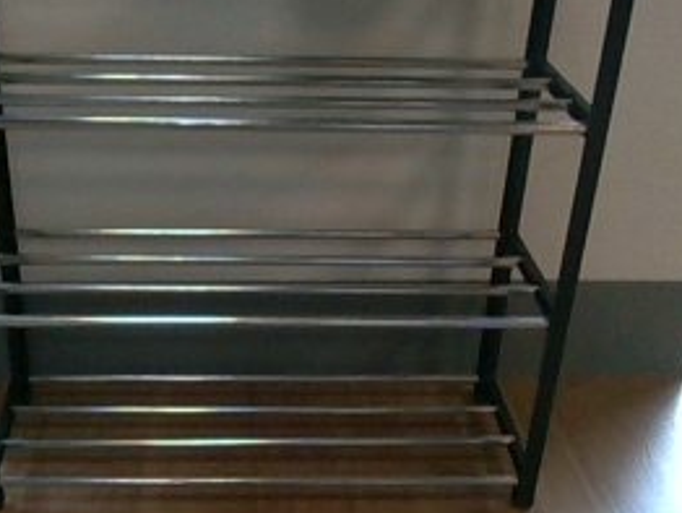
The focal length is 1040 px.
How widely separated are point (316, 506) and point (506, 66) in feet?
1.48

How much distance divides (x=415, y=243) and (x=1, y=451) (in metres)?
0.48

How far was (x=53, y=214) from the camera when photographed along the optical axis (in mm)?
1090

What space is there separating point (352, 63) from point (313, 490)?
0.40 m

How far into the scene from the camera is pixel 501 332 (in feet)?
3.71

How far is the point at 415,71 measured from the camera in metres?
1.02

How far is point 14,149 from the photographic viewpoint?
3.474 ft

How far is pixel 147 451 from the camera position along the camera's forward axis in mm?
978

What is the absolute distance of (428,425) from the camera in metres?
1.04

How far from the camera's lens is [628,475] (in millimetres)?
973

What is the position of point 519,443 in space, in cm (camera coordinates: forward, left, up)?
(99.2, -16.9, -17.9)

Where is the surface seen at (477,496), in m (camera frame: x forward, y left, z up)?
(0.931, -0.123, -0.217)

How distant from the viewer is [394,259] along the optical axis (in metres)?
1.13

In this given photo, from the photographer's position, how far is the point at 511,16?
3.364ft

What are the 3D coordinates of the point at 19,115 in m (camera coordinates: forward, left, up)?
(0.938, 0.289, 0.125)

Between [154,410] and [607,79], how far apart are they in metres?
0.52
